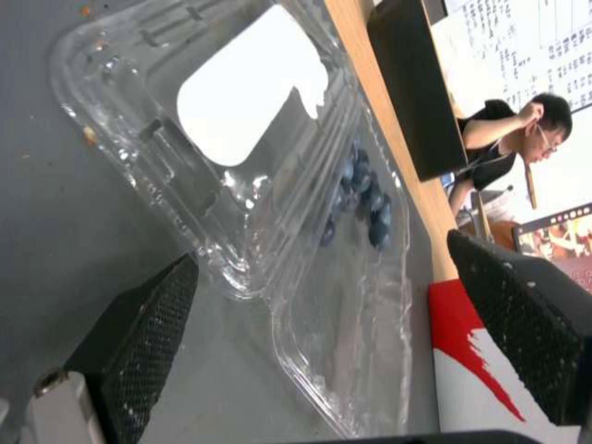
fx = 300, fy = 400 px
Question: Out of the spot at (581, 102) and the spot at (190, 284), which is closer in?
Answer: The spot at (190, 284)

Question: please estimate depth for the spot at (47, 331)
A rough figure will do.
Answer: About 4 inches

Question: How far does the spot at (190, 284) sit from the spot at (42, 222)? A rough figure will do.
Answer: About 2 inches

Question: Work out which of the spot at (32, 140) and the spot at (267, 279) is closer to the camera.
Answer: The spot at (32, 140)

Question: What is the distance between the camera and the spot at (556, 377)? A rough figure will do.
Answer: About 3 inches

